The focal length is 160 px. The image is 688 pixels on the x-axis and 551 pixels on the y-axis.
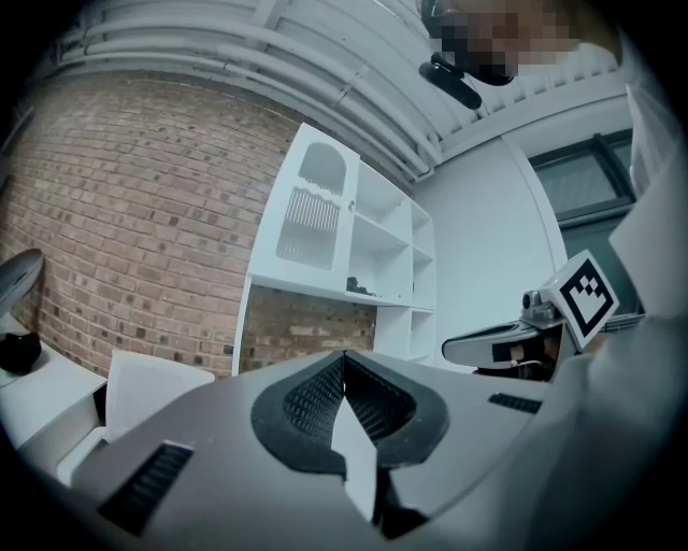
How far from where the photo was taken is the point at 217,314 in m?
0.549

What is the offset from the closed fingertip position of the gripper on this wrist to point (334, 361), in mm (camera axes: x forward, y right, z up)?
(-17, -13, -1)

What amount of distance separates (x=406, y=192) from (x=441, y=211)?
456 mm

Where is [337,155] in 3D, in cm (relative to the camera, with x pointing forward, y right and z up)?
(61.3, -2.6, 50.7)

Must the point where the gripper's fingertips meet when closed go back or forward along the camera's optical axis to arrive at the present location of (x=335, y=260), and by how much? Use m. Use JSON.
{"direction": "forward", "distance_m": 0.407}

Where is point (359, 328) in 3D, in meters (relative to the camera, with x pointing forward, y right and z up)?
(0.950, 0.099, -0.340)

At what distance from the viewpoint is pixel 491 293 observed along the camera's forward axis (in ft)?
2.912

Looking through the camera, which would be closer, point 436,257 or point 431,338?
point 431,338

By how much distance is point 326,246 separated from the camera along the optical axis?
1.742 ft

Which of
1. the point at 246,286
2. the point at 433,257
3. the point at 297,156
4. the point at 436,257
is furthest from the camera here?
the point at 436,257

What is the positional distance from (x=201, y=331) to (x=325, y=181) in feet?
2.584

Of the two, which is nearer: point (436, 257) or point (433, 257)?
point (433, 257)

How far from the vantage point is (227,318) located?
569 millimetres

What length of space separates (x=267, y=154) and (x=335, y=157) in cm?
44.4

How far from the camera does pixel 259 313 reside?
0.644 m

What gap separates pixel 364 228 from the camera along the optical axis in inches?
28.28

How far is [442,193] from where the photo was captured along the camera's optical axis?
4.418ft

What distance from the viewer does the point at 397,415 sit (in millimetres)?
60

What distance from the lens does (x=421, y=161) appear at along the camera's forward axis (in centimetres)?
122.6

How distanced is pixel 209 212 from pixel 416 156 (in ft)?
5.163

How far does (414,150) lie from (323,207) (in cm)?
152.9

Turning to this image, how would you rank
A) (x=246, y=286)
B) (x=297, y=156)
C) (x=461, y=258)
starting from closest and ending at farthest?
(x=246, y=286)
(x=297, y=156)
(x=461, y=258)

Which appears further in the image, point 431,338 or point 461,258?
point 461,258

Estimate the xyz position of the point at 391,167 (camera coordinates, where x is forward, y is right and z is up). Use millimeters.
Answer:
(1453, 497, 1078)

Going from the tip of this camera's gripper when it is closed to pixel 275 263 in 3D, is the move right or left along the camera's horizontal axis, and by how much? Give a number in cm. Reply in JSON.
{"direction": "left", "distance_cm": 18.6}

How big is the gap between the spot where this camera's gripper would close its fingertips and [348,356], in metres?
0.014

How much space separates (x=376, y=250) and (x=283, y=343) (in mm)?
702
